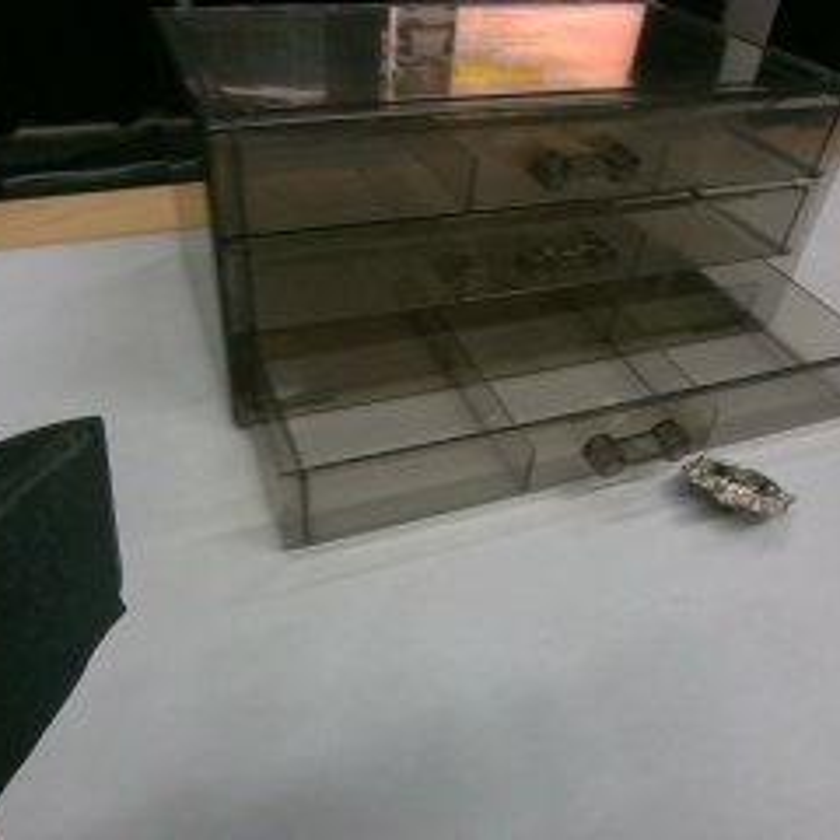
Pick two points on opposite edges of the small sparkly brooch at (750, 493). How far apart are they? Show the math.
Physical size ≈ 3.6 cm
Opposite edges: (680, 472), (790, 506)
Size in the image = √((790 - 680)² + (506 - 472)²) = 115 px
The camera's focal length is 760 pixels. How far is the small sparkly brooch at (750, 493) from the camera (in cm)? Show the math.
Depth = focal length × physical size / size in the image = 760 × 3.6 / 115 = 23.8 cm
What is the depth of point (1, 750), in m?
0.066
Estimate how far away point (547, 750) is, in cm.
18.7
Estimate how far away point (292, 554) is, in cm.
22.8
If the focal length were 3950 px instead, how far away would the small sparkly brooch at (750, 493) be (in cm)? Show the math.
Depth = focal length × physical size / size in the image = 3950 × 3.6 / 115 = 123.7 cm
